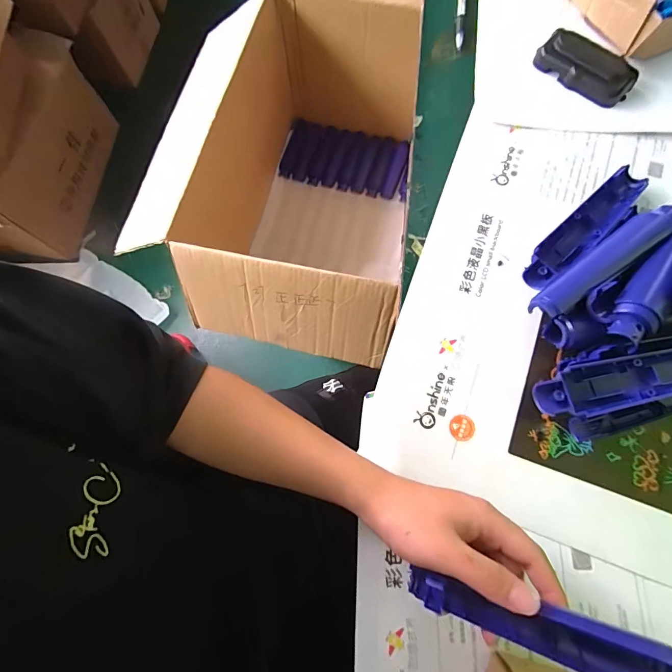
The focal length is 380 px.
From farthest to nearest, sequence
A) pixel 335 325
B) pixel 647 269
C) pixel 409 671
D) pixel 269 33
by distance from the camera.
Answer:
pixel 269 33, pixel 335 325, pixel 647 269, pixel 409 671

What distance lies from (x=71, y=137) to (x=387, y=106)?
99.2 centimetres

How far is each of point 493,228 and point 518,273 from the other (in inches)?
2.13

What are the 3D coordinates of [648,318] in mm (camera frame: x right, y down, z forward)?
(249, -14, 303)

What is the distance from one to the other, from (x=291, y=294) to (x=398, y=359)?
0.853ft

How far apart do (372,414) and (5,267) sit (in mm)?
292

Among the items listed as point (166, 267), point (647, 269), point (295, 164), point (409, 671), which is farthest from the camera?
point (166, 267)

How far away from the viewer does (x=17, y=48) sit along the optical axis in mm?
1084

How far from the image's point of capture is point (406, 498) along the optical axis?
27.1 centimetres

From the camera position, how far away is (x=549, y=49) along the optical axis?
0.437m

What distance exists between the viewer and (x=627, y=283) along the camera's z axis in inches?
12.89

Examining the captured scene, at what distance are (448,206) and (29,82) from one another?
54.61 inches

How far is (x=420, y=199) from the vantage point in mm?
407

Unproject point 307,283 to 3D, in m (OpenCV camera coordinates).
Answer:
(-0.041, -0.075, 0.546)

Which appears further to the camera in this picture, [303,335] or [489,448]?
[303,335]

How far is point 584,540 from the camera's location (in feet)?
1.028

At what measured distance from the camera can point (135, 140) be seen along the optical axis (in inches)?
52.94

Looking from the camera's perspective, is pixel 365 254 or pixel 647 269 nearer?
pixel 647 269

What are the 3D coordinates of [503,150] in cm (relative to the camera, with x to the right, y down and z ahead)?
(18.5, -20.4, 41.9)

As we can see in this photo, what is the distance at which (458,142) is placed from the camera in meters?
0.423

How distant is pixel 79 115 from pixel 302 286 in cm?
116.4

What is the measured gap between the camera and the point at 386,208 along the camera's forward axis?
878 mm

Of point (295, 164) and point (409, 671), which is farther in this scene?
point (295, 164)
